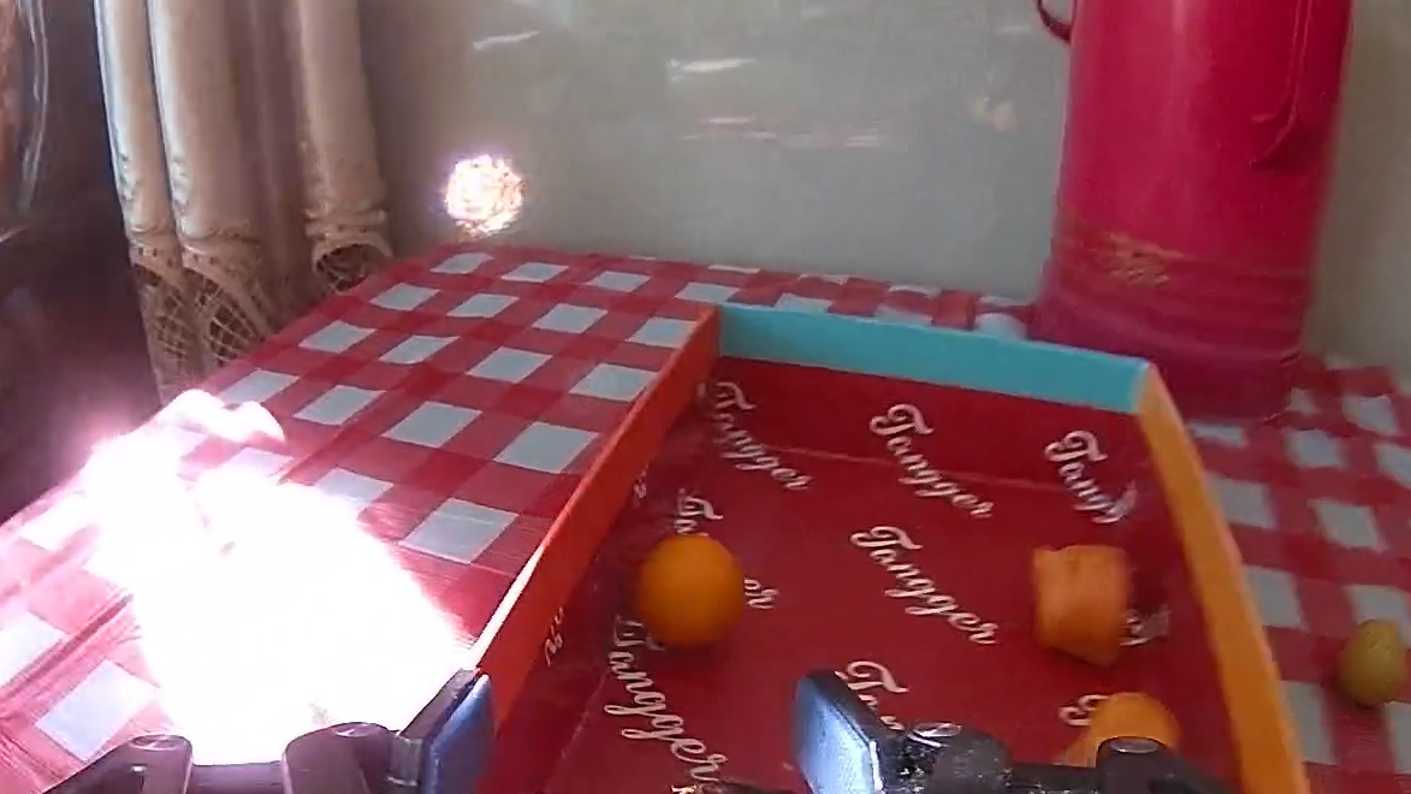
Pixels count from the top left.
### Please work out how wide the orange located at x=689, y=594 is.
2.9 centimeters

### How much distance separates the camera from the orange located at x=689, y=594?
23.6 centimeters

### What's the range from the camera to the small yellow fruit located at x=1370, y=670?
20.1 centimeters

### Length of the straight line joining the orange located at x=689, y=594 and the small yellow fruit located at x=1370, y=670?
21.2 centimeters

